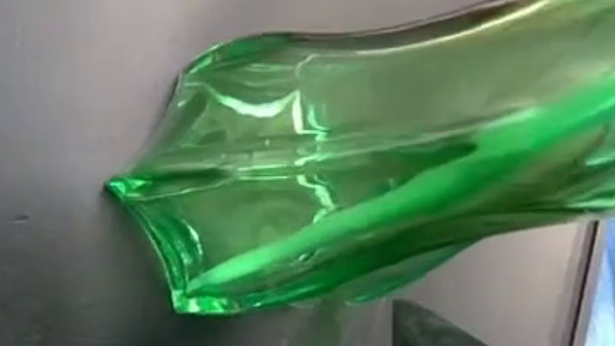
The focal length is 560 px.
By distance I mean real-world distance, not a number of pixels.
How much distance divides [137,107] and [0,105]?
2.8 centimetres

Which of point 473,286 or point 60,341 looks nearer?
point 60,341

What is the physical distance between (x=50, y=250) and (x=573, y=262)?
0.559 feet

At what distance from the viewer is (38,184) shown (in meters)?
0.118

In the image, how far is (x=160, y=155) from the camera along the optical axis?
0.410ft

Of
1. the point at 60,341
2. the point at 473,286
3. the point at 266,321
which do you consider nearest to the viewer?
the point at 60,341

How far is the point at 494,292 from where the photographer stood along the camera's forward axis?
17.6cm

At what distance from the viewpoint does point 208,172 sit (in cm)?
11.8

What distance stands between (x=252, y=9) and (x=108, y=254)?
0.071 meters

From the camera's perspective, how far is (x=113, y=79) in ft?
0.420

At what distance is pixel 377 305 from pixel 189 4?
93mm

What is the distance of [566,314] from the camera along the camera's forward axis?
0.624ft

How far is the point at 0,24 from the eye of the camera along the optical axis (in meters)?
0.119

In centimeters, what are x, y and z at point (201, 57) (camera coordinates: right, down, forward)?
(-2.6, -2.8, 13.8)

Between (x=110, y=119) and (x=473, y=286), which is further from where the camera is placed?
(x=473, y=286)

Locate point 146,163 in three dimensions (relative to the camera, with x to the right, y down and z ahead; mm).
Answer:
(-36, -2, 125)

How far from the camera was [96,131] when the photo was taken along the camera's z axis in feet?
0.409

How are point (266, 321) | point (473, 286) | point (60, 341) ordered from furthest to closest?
point (473, 286), point (266, 321), point (60, 341)

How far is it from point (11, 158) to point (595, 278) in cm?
19.1

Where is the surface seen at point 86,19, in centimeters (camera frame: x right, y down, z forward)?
(-4.9, -3.3, 12.7)

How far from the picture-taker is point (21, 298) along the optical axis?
11.3 cm

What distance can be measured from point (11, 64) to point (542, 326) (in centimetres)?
17.4
